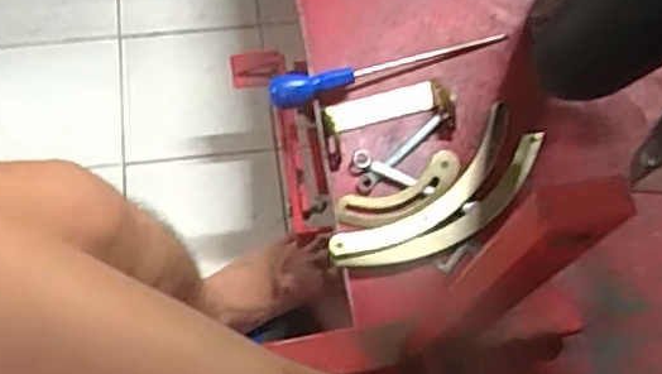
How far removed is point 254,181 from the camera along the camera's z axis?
0.898 m

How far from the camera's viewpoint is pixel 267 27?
973 mm

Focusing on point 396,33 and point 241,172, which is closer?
point 396,33

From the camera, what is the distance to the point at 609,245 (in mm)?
711

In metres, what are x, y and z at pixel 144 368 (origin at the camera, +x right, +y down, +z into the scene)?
(-0.064, 0.063, 0.240)

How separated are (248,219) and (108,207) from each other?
54.2 centimetres

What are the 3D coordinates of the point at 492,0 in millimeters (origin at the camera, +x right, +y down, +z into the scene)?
(181, -210, 799)

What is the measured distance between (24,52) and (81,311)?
0.811 metres

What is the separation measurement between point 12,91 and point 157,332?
0.816 metres

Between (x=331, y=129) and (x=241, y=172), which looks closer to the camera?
(x=331, y=129)

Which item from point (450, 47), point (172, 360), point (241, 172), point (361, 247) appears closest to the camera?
point (172, 360)

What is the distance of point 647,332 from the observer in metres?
0.674

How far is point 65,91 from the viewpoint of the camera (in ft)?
3.114

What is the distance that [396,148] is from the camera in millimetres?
735

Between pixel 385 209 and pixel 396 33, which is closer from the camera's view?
pixel 385 209

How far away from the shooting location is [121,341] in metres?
0.241

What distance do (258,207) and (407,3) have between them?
308 mm

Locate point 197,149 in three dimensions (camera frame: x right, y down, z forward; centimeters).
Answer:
(-17.5, -4.9, 91.1)

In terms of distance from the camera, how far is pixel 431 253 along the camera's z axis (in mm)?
686

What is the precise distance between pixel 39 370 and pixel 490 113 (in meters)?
0.594

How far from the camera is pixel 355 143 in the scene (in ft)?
2.400

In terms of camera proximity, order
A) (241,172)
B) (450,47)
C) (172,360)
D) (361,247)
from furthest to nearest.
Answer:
(241,172)
(450,47)
(361,247)
(172,360)

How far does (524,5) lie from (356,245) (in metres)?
0.351
